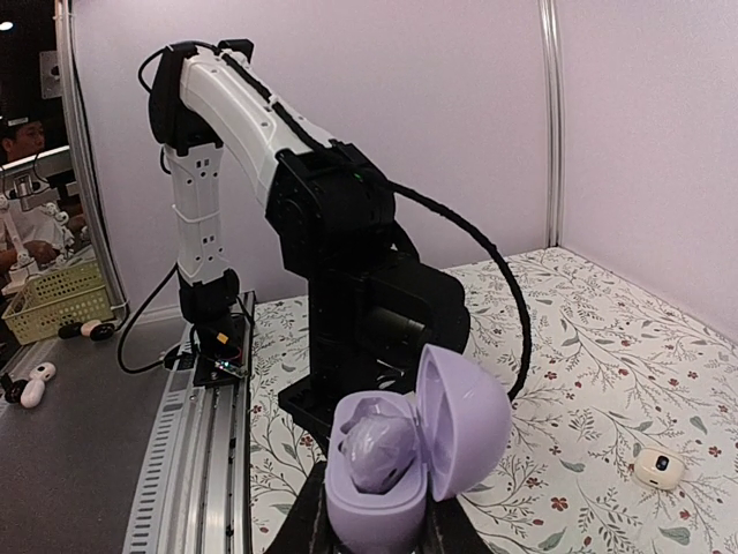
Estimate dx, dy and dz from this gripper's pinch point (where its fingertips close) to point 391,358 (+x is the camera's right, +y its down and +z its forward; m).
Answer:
(0.012, 0.000, 0.148)

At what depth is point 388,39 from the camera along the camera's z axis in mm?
678

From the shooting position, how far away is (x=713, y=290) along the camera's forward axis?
0.482 m

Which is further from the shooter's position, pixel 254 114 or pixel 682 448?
pixel 682 448

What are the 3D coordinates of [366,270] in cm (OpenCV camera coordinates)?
(-0.3, -0.3, 25.2)

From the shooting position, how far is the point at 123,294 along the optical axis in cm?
72.1

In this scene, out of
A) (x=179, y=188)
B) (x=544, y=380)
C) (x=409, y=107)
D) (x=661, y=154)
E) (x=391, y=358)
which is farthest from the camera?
(x=409, y=107)

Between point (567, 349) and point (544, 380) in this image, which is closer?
point (544, 380)

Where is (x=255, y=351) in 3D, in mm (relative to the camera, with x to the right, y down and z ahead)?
(-180, 120, 591)

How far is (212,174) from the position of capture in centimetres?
42.8

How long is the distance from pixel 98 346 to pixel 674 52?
46.04 inches

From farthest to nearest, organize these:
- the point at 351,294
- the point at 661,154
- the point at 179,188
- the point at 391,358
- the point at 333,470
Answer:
1. the point at 661,154
2. the point at 179,188
3. the point at 351,294
4. the point at 391,358
5. the point at 333,470

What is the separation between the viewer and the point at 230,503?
0.329 meters

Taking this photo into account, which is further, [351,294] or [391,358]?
[351,294]

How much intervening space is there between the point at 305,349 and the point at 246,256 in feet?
0.942

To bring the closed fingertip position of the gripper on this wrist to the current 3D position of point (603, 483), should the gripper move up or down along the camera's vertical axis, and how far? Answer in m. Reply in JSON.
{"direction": "down", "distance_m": 0.148}

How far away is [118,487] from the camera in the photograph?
333 millimetres

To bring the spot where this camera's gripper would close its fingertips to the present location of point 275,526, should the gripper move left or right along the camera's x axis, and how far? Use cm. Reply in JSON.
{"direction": "left", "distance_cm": 8.9}

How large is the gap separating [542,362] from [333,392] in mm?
318

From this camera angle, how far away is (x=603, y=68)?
0.624m

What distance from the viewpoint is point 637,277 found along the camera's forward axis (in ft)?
2.169

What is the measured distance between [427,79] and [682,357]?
678mm

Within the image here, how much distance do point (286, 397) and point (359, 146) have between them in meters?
0.564

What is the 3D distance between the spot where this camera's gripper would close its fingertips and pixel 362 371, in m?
0.208

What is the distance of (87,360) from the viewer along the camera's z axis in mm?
585

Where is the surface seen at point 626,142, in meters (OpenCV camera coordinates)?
(0.499, -0.257, 0.624)

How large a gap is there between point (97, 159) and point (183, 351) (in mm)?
416
